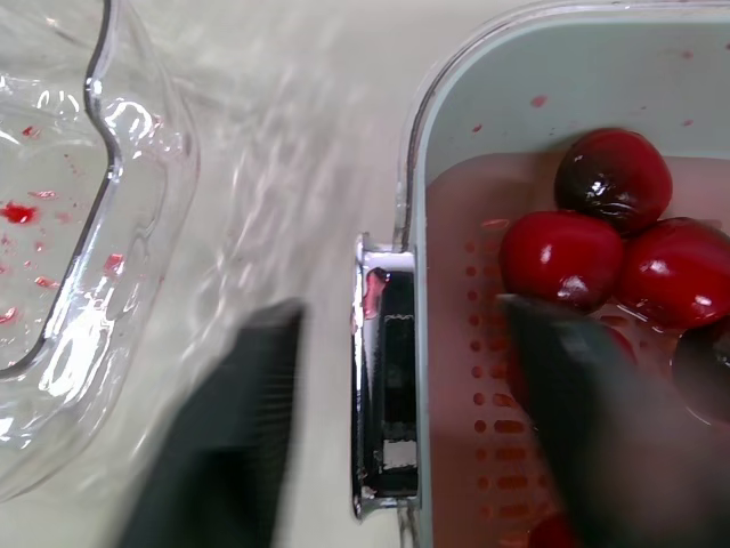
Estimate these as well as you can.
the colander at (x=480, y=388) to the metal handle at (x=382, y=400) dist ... 0.05 m.
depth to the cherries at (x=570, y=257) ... 0.12 m.
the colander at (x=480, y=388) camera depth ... 0.12 m.
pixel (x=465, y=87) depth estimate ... 0.10 m.
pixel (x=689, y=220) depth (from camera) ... 0.12 m.
